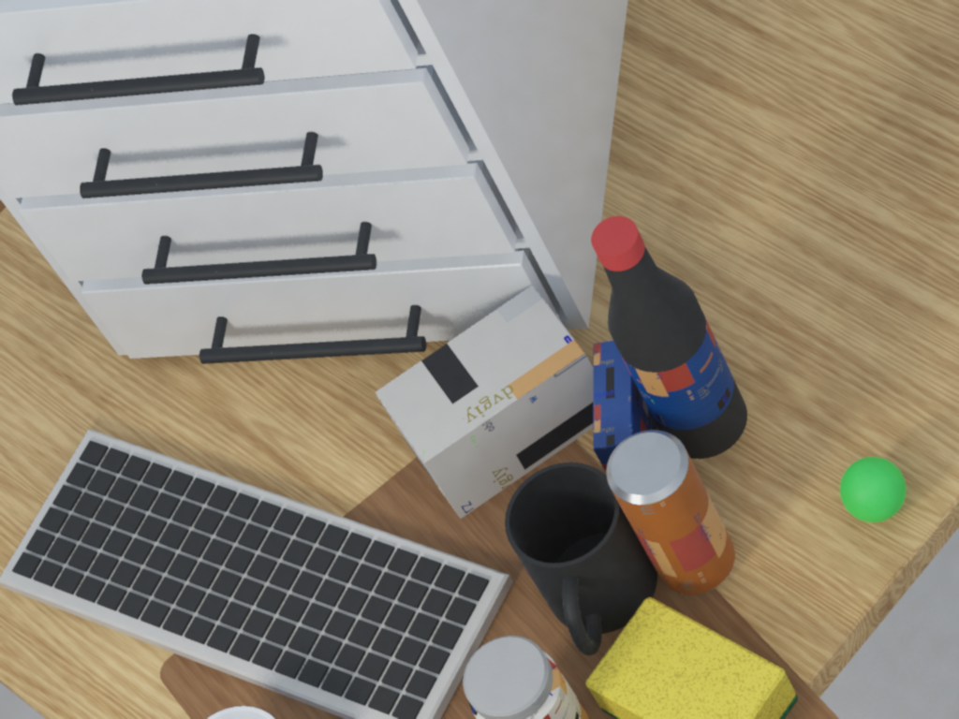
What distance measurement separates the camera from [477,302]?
2.23 m

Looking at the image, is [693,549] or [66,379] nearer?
[693,549]

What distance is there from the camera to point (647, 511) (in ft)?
6.67

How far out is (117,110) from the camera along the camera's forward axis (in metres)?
2.08

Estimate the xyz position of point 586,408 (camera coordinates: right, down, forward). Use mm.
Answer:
(73, 33, 2201)

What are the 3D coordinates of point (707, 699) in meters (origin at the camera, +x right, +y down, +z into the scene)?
(0.143, 0.214, 2.041)

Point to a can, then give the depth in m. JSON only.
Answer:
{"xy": [671, 512], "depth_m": 2.036}

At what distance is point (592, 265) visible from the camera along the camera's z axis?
2284 millimetres

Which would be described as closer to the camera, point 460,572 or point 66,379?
point 460,572

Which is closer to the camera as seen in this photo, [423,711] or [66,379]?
[423,711]

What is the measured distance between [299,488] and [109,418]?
17.1cm

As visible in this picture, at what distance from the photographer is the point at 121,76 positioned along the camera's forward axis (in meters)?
2.04

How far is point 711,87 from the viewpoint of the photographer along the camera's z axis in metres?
2.34

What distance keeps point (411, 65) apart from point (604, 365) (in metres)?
0.28

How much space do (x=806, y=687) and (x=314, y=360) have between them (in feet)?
1.52

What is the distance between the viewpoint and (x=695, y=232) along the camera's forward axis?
228.1 cm

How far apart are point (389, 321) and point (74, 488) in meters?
0.26

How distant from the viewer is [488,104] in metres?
2.08

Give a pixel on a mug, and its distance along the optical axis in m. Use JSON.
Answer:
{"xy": [569, 530], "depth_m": 2.160}
